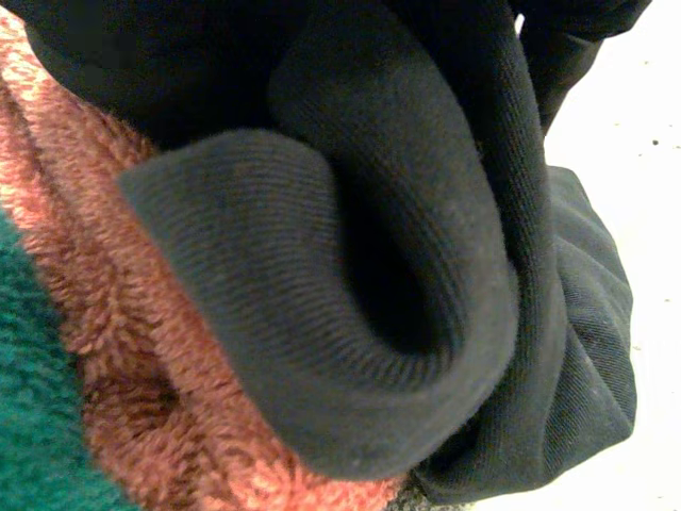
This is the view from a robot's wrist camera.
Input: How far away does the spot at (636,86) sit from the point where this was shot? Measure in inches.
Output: 17.8 inches
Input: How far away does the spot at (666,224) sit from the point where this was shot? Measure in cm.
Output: 42.5 centimeters
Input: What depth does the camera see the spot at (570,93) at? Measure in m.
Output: 0.468 meters
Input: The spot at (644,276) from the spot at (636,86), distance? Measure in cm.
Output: 20.7 centimeters
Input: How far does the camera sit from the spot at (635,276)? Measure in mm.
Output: 426 millimeters
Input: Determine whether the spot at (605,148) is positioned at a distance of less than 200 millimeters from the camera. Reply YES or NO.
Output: NO
